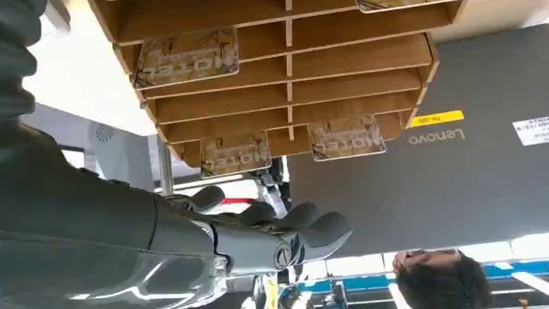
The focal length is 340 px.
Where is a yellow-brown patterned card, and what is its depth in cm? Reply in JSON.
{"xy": [226, 159], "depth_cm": 25.7}
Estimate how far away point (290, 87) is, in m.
0.25
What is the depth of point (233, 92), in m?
0.26
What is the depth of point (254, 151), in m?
0.26
